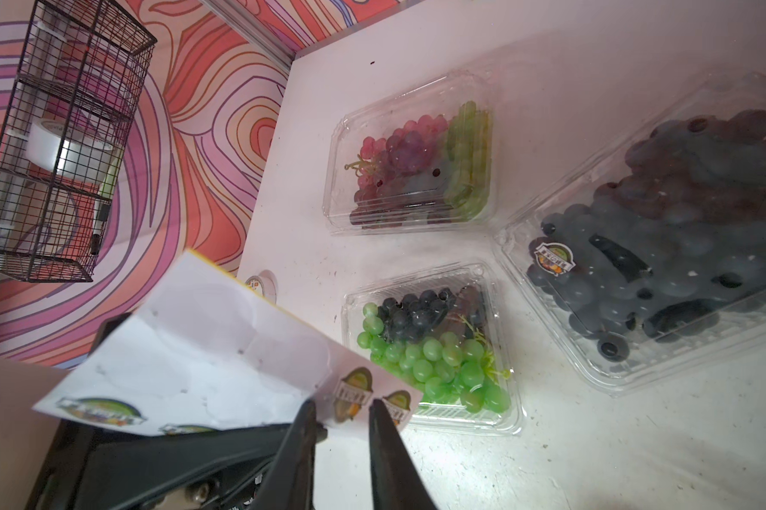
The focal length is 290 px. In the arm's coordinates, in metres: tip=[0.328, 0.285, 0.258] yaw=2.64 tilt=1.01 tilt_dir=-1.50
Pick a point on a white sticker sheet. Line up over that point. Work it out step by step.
White sticker sheet: pixel (213, 360)
Spot straight below the gripper: (358, 414)
Offset right in the image ≈ -0.012 m
Offset up in the image ≈ 0.016 m
Image right, in the arm's axes = (cos(yaw), sin(yaw)) = (cos(2.64), sin(2.64)) = (-0.877, 0.481)
Image up, in the arm's axes = (-sin(yaw), cos(yaw)) = (-0.481, -0.877)
Move = offset right * image right + offset up * image up = -0.012 * (-0.877, 0.481) + 0.016 * (-0.481, -0.877) = (0.003, -0.020) m
Target = tip + move = (0.328, 0.285) + (0.003, -0.020) = (0.331, 0.265) m
Length of the move = sqrt(0.003^2 + (-0.020)^2) = 0.02022 m
Lined up before moving (within 0.02 m)? 0.02022 >= 0.02, so no
